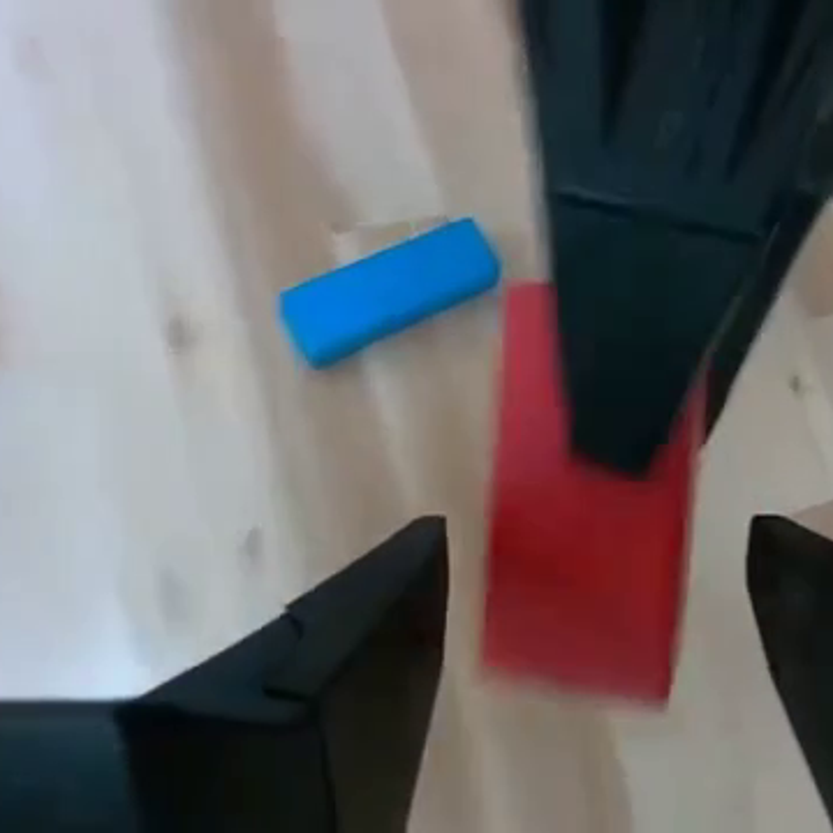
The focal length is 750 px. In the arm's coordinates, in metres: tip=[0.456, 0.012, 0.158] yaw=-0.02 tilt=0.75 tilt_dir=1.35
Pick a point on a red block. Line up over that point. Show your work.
Red block: at (591, 528)
Where the gripper would land: (596, 554)
Gap right in the image ≈ -0.003 m
Gap up in the image ≈ 0.002 m
Image right, in the arm's axes = (cos(yaw), sin(yaw)) = (cos(-0.02), sin(-0.02)) = (1.000, -0.020)
Image up, in the arm's axes = (-sin(yaw), cos(yaw)) = (0.020, 1.000)
Move = gap right · image right + gap up · image up = -0.003 · (1.000, -0.020) + 0.002 · (0.020, 1.000) = (-0.003, 0.002) m
Target = tip + move = (0.456, 0.012) + (-0.003, 0.002) = (0.453, 0.014) m
Length of the move = √((-0.003)² + 0.002²) = 0.004 m
Lined up before the move (within 0.02 m)? 0.004 < 0.02, so yes
